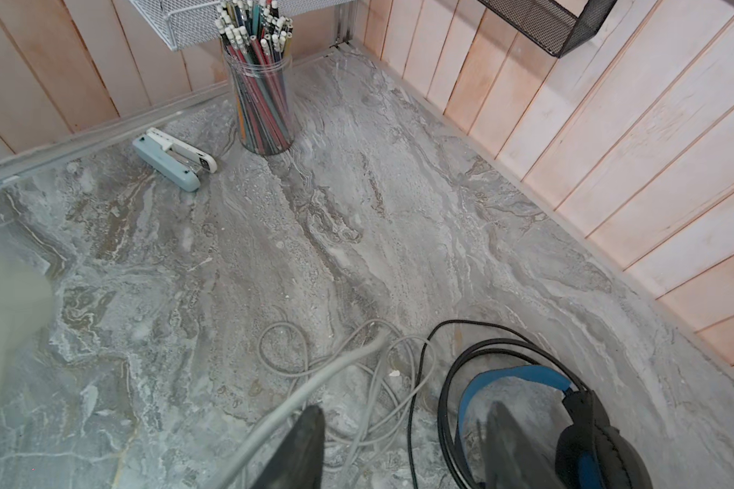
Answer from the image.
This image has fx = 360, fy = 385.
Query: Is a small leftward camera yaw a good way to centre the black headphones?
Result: no
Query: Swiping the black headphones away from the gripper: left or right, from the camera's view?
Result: right
